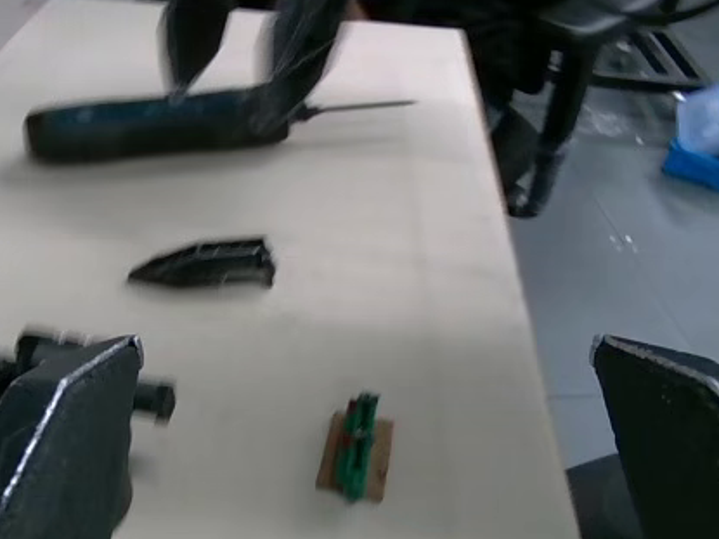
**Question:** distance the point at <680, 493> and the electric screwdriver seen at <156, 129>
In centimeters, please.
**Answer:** 40.7

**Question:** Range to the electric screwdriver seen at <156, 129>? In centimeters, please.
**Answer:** 43.3

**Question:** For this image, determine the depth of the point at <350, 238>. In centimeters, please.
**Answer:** 39.8

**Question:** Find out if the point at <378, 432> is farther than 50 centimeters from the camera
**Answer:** No

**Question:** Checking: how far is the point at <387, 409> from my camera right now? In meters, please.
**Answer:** 0.304

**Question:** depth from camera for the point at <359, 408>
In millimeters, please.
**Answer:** 284

